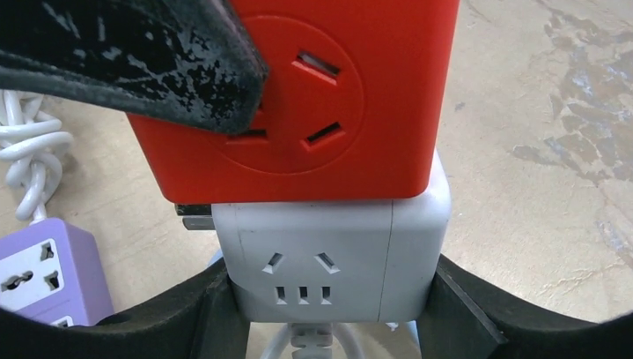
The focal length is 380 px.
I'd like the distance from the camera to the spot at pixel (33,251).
0.231 m
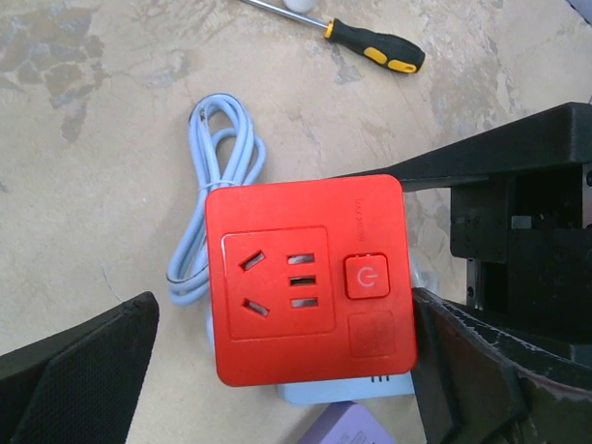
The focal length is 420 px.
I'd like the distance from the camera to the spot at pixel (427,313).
0.129 m
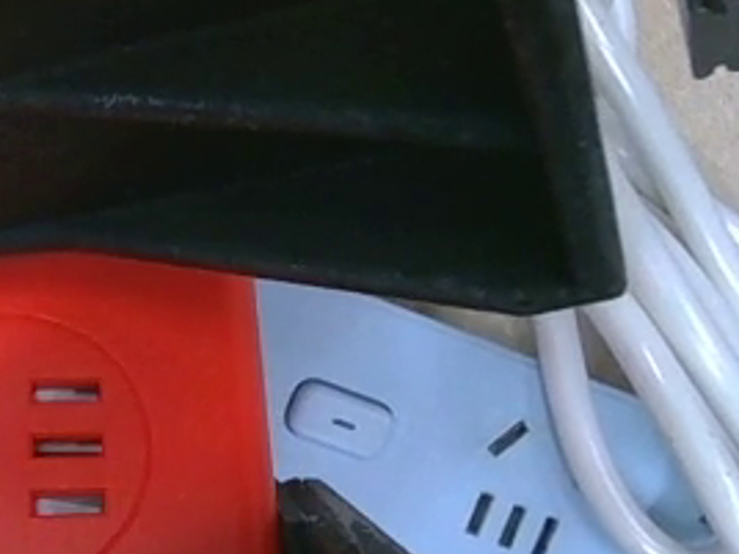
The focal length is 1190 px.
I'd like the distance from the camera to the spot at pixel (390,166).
0.104 m
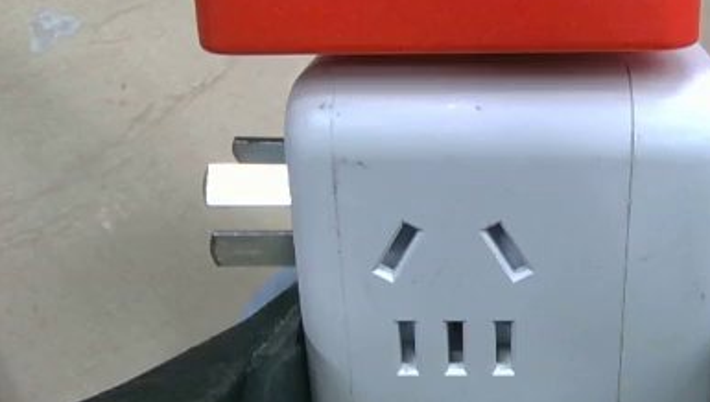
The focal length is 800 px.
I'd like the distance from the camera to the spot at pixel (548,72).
0.096 m
